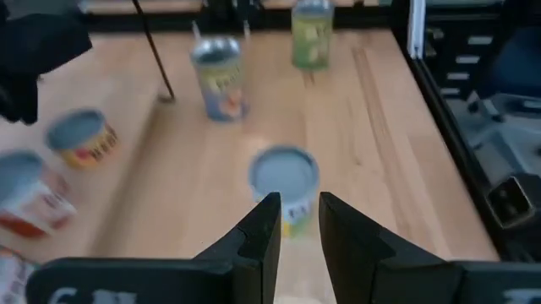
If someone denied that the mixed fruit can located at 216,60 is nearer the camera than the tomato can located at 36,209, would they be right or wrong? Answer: right
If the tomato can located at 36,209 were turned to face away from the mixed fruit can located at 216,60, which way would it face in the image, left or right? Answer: left
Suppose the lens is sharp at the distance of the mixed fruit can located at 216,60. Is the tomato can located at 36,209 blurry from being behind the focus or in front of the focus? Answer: in front of the focus
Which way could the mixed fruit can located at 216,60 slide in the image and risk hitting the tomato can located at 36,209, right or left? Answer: left
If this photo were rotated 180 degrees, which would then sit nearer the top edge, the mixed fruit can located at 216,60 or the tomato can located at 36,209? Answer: the tomato can
